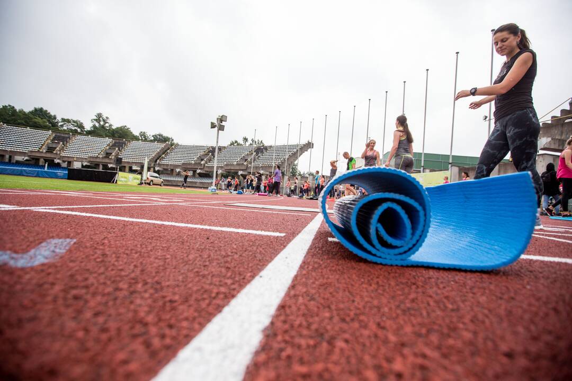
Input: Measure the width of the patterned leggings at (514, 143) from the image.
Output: That'd be about 41 centimeters.
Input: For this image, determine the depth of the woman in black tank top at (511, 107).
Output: Approximately 240 centimeters.
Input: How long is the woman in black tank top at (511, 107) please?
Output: 165 centimeters, roughly.
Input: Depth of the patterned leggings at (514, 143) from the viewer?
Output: That's 238 centimeters.
